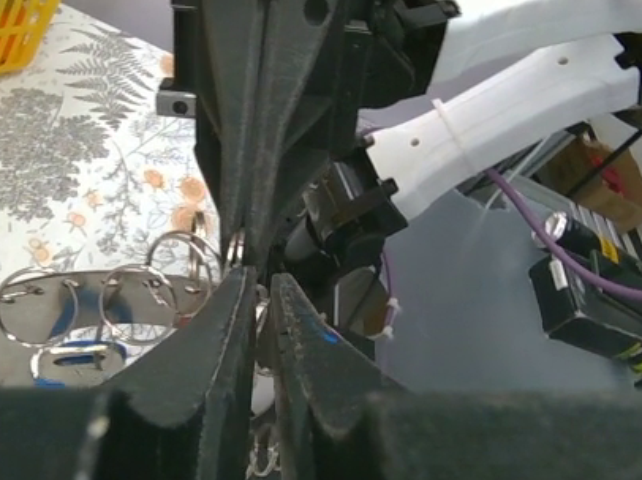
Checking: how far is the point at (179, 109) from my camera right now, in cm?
23.7 centimeters
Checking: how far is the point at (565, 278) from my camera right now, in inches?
29.4 inches
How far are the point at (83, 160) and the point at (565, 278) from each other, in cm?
55.1 centimeters
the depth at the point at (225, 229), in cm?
17.2 centimeters
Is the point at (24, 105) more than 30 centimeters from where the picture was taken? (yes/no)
yes
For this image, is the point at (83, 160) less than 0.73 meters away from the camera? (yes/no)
yes
